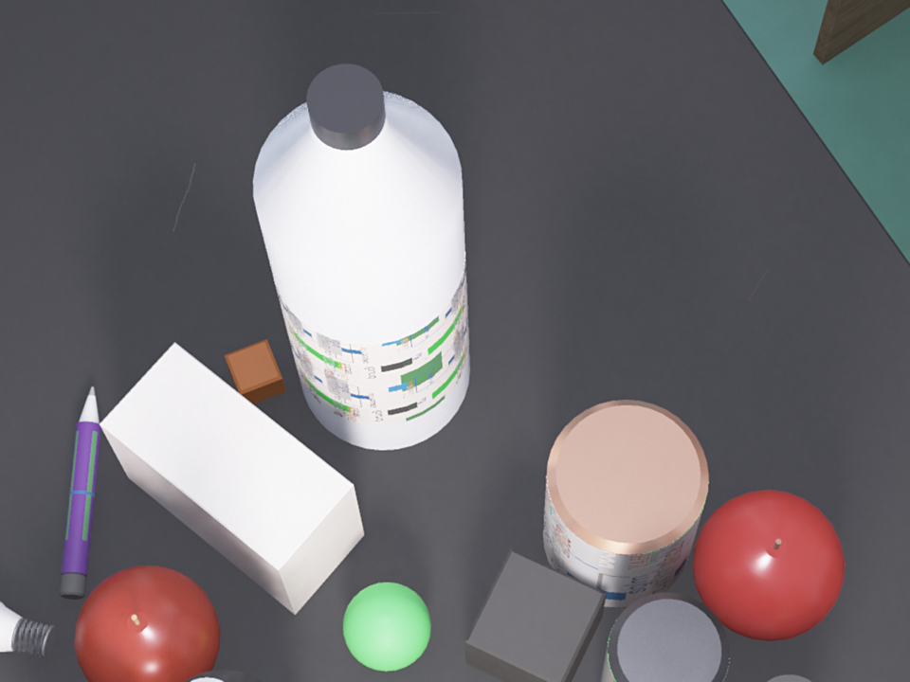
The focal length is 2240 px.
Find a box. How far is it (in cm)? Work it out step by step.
Position in the image: (235, 477)
Endpoints: (130, 390), (340, 563)
Apparent size = sqrt((340 - 130)^2 + (563 - 390)^2) = 272 px
Physical size ≈ 13.8 cm
Distance = focal length * physical size / apparent size = 2240 * 13.8 / 272 = 113.6 cm
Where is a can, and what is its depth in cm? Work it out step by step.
Position in the image: (624, 499)
Endpoints: (546, 484), (698, 522)
Apparent size = sqrt((698 - 546)^2 + (522 - 484)^2) = 157 px
Physical size ≈ 7.1 cm
Distance = focal length * physical size / apparent size = 2240 * 7.1 / 157 = 101.3 cm
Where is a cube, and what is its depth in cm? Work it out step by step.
Position in the image: (534, 623)
Endpoints: (483, 603), (585, 651)
Apparent size = sqrt((585 - 483)^2 + (651 - 603)^2) = 113 px
Physical size ≈ 5.3 cm
Distance = focal length * physical size / apparent size = 2240 * 5.3 / 113 = 105.1 cm
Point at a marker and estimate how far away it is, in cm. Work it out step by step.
Position in the image: (81, 502)
Endpoints: (71, 599), (92, 388)
Apparent size = sqrt((92 - 71)^2 + (599 - 388)^2) = 212 px
Physical size ≈ 11.2 cm
Distance = focal length * physical size / apparent size = 2240 * 11.2 / 212 = 118.3 cm
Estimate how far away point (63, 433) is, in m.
1.152
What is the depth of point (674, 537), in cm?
101.6
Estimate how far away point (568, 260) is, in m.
1.180
